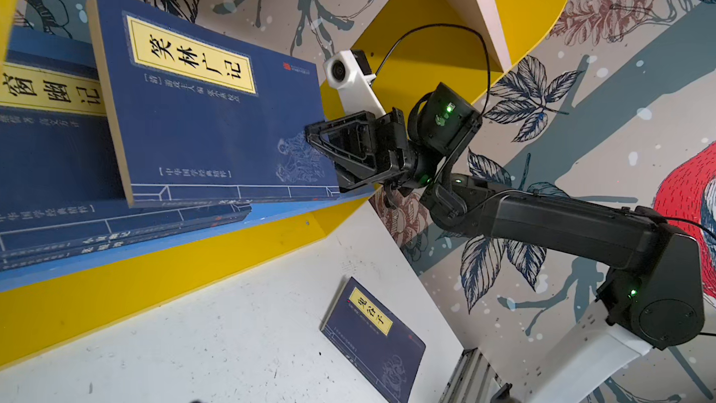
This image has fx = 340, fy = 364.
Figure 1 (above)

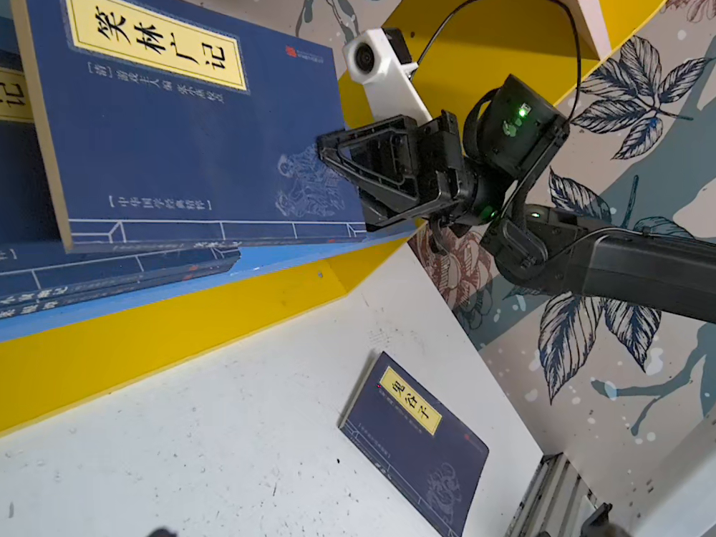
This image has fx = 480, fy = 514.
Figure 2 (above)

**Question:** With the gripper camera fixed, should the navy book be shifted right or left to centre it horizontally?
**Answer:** Right.

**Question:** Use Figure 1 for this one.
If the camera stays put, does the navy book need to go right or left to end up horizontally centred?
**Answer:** Right.

